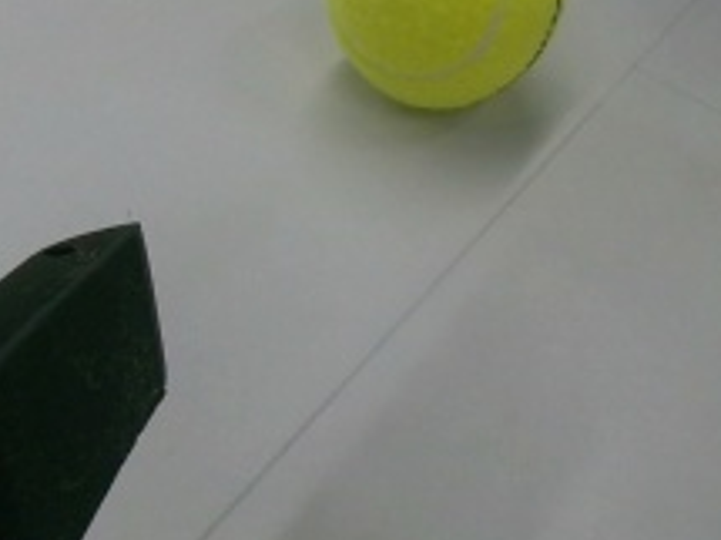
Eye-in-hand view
**Question:** Distance of the surface at (585, 481) from the lens?
(A) 33.3 centimeters
(B) 15.5 centimeters
**Answer:** (B)

**Question:** closer one? the surface at (256, 424) / the surface at (461, 88)
(A) the surface at (256, 424)
(B) the surface at (461, 88)
**Answer:** (A)

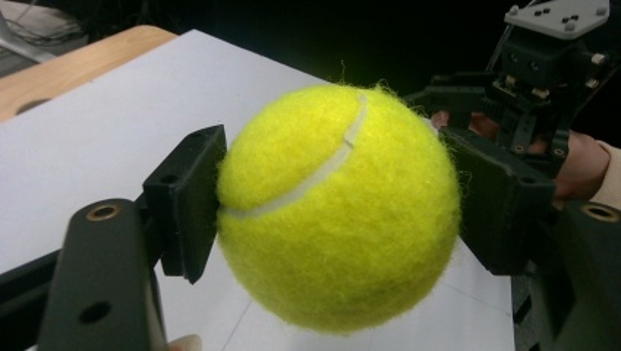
**Question:** Distance of the surface at (422, 316) from the lens?
(A) 25.4 centimeters
(B) 227.3 centimeters
(C) 109.4 centimeters
(D) 52.7 centimeters
**Answer:** (A)

**Question:** closer one? the surface at (339, 249) / the surface at (180, 119)
(A) the surface at (339, 249)
(B) the surface at (180, 119)
**Answer:** (A)

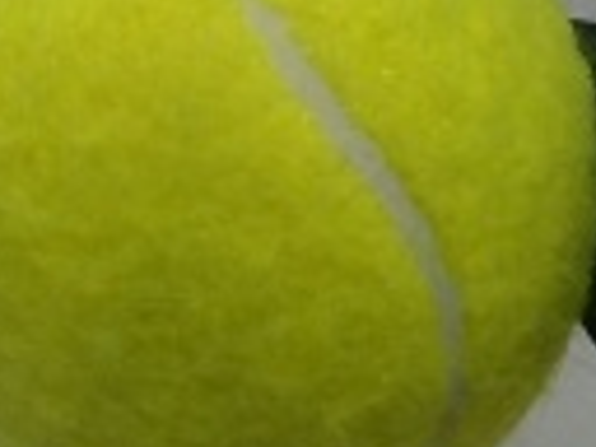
**Question:** Distance of the surface at (318, 6) from the lens?
(A) 7.7 centimeters
(B) 4.1 centimeters
**Answer:** (A)

